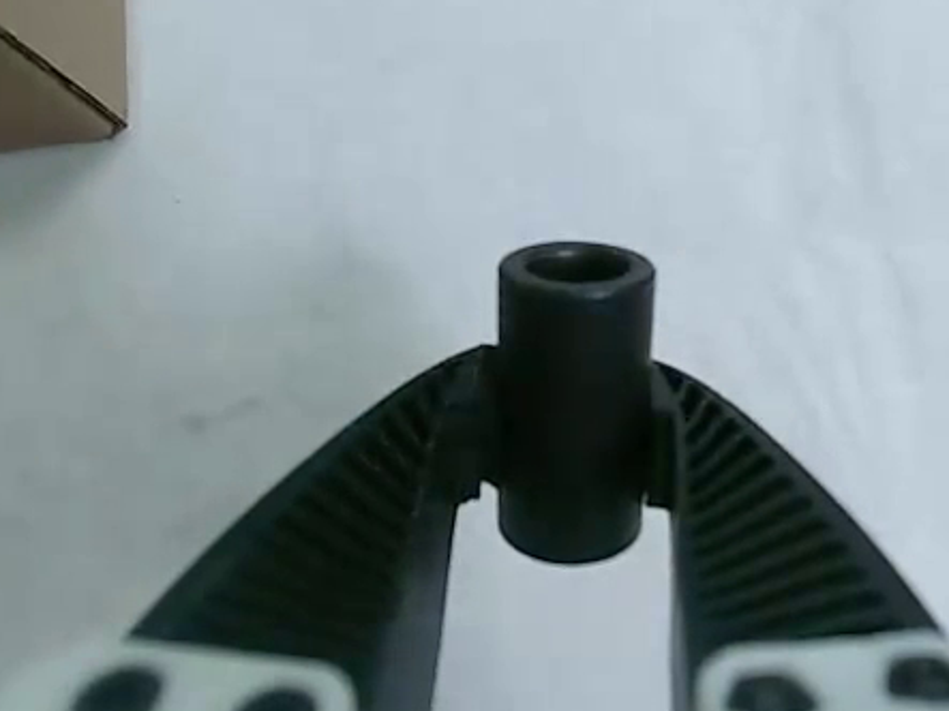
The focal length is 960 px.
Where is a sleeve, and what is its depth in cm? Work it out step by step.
Location: (573, 356)
Endpoints: (570, 564), (582, 243)
Size in pixels = sqrt((582 - 570)**2 + (564 - 243)**2) = 321 px
Physical size ~ 4.3 cm
Distance = focal length * physical size / size in pixels = 960 * 4.3 / 321 = 12.9 cm
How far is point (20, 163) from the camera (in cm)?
21.3
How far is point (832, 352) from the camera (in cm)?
19.8
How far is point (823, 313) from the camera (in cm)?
20.0
